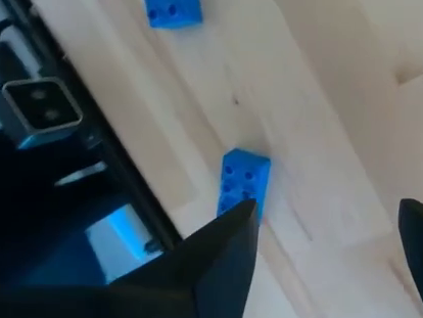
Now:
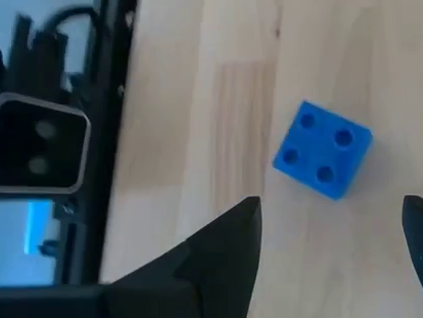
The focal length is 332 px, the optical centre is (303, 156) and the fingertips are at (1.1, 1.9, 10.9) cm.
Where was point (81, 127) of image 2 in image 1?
[56, 86]
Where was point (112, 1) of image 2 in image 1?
[15, 7]
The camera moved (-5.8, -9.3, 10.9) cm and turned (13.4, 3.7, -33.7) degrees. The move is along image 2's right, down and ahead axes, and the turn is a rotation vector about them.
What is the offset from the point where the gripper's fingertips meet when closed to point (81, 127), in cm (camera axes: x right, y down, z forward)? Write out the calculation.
Match in image 1: (56, 86)
Lens distortion: small
Without the rotation = (56, 86) rotated by (-13.4, -3.7, 33.7) degrees = (99, 32)
Shift in y = 32 − 127 = -95 px
Pixels from centre = 32 − 156 = -124 px
Depth = (focal length × move down − pixels from centre × move ahead) ÷ shift = (332 × (-9.3) − (-124) × 10.9) ÷ (-95) = (-3087.6 − (-1351.6)) ÷ (-95) = -1736 ÷ (-95) = 18.3 cm
Right of the camera ≈ -12.4 cm
Down from the camera ≈ -1.6 cm
From the fingertips = (right, down, depth) − fingertips = (-12.4, -1.6, 18.3) − (1.1, 1.9, 10.9) = (-13.5, -3.5, 7.4) cm
Would the fingertips close on that exact spot? no
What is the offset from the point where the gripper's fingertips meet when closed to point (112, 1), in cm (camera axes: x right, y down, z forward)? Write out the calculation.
Match in image 1: (15, 7)
Lens distortion: too large to triangulate
Depth by eye ≈ 19.3 cm
Right of the camera = (x − centre x) × depth ÷ focal length = (112 − 303) × 19.3 ÷ 332 = -11.1 cm
Down from the camera = (y − centre y) × depth ÷ focal length = (1 − 156) × 19.3 ÷ 332 = -9.0 cm
From the fingertips = (right, down, depth) − fingertips = (-11.1, -9.0, 19.3) − (1.1, 1.9, 10.9) = (-12.2, -10.9, 8.4) cm
Would the fingertips close on that exact spot? no
